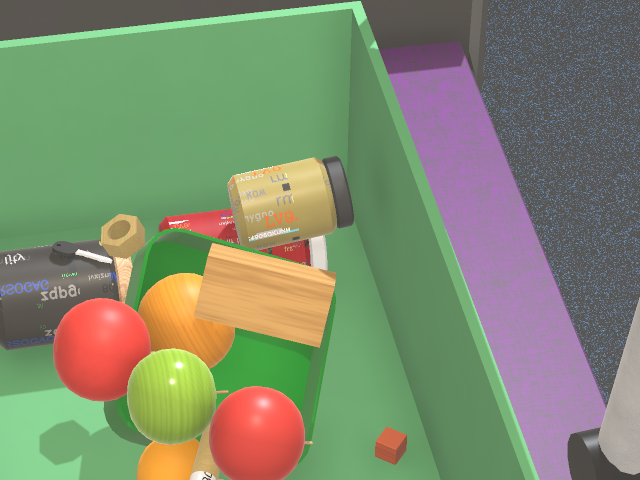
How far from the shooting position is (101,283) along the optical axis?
2030mm

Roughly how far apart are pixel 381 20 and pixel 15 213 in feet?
1.470

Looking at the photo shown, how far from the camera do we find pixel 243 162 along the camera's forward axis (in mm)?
2182

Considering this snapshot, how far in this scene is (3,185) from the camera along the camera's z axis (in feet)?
7.024

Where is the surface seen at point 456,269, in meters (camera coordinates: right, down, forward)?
(0.106, 0.023, 1.841)

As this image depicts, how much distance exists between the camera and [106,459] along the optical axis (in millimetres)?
1981

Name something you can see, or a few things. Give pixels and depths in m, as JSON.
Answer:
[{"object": "nut", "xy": [120, 229], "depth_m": 1.980}]

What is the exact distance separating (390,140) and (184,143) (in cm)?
23.9

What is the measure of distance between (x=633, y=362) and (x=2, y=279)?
0.601m

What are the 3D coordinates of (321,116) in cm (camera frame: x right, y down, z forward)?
(0.1, -11.2, 216.5)

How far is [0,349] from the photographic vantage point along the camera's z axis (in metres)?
2.075

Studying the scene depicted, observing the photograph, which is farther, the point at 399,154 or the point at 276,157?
the point at 276,157

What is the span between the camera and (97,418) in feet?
6.612

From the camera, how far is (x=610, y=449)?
1.761 metres

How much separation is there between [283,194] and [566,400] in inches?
11.85

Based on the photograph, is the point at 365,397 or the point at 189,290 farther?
the point at 365,397

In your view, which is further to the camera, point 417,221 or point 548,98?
point 548,98

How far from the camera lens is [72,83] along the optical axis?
2.081 metres
